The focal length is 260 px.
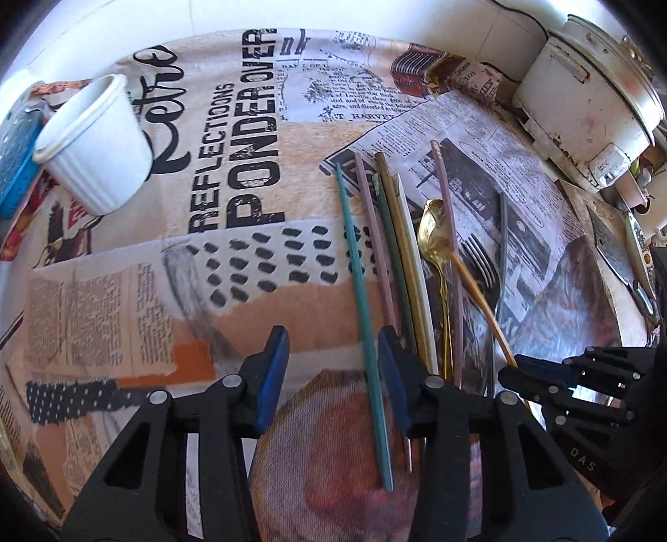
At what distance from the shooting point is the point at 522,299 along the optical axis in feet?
0.580

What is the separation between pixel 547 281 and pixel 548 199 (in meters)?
0.132

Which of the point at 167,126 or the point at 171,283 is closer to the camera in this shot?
the point at 171,283

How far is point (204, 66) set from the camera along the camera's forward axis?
22.5 cm

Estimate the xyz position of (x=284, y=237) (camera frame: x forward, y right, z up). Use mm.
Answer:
(165, -33, 21)

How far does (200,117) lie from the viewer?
20.1 cm

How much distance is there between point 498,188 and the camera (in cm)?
22.1

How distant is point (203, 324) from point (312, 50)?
13.70 inches

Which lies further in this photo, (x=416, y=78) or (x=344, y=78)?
(x=416, y=78)

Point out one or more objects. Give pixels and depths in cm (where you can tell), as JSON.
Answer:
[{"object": "blue tin", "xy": [15, 166]}, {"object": "white tiled wall", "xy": [458, 21]}, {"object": "fork", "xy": [479, 259], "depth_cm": 18.2}, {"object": "newspaper-collage tablecloth", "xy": [259, 267], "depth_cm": 15.6}, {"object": "chopsticks", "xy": [396, 259], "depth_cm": 16.7}, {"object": "worn white cooker", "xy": [584, 96]}]

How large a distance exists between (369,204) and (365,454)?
167 mm

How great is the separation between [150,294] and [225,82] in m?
0.260

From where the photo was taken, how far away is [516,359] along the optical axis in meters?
0.142

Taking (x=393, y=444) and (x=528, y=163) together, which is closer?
(x=393, y=444)

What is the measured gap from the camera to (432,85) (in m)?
0.291

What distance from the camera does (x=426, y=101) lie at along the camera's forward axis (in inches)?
10.42

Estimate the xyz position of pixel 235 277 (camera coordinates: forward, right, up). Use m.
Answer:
(0.151, -0.061, -0.005)

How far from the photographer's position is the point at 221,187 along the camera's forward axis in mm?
173
